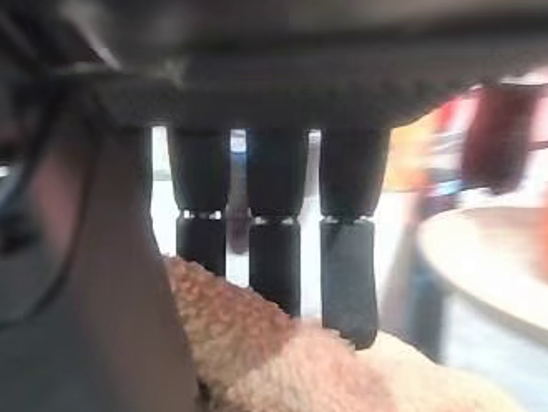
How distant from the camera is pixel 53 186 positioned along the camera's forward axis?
0.166 ft

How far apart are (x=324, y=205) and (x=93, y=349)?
85 mm

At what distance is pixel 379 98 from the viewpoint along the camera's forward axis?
73 mm

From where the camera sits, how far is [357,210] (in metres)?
0.128

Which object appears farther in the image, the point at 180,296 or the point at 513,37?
the point at 180,296

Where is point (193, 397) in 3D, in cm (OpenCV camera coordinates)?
(-1.3, 3.2, 8.1)

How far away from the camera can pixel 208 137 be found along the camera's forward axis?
127 millimetres

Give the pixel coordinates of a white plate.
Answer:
(533, 311)

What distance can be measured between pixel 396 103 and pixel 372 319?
0.056 metres

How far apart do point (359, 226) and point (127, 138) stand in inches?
2.97

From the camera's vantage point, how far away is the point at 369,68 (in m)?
0.060

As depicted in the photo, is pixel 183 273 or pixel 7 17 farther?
pixel 183 273

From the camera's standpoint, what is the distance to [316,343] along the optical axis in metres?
0.099

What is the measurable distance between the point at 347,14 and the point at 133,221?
3.6 centimetres

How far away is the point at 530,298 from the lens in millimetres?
271

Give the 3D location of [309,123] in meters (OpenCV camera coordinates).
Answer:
(0.006, -0.013, 0.086)

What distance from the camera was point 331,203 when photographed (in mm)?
129
